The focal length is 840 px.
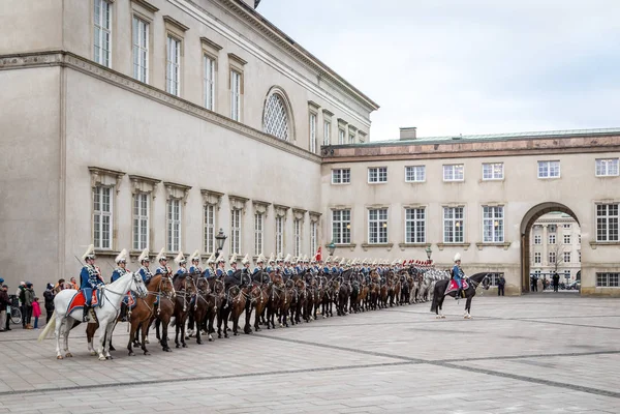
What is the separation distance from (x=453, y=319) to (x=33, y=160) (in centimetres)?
1658

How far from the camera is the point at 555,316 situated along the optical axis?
3397 cm

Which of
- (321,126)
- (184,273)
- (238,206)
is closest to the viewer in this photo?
(184,273)

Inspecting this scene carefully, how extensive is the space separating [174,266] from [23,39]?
11921 mm

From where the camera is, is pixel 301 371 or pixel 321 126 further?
pixel 321 126

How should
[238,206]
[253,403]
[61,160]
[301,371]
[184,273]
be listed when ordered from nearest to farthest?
[253,403] < [301,371] < [184,273] < [61,160] < [238,206]

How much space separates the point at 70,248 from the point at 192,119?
1206cm

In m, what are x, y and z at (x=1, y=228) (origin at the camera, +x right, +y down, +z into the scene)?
(-10.94, 0.75, 29.89)

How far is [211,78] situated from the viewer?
42906 mm

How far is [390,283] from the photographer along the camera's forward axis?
4156 centimetres

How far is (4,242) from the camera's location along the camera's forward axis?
97.8 ft

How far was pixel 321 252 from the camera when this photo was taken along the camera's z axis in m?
58.6

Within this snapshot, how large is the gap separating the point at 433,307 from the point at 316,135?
90.7ft

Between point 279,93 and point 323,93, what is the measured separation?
906 centimetres

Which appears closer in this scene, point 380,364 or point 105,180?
point 380,364

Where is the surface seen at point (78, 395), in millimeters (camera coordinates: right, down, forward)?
(-3730, 3032, 13547)

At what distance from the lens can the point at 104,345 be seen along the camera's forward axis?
19.0m

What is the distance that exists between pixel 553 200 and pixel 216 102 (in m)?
24.2

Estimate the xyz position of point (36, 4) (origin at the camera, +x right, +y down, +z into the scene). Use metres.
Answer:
(-9.81, -7.25, 30.25)

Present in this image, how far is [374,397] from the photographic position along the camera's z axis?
13172mm

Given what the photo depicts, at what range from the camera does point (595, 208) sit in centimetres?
5397

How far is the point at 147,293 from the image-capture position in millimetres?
19828

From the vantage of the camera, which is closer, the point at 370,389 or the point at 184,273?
the point at 370,389
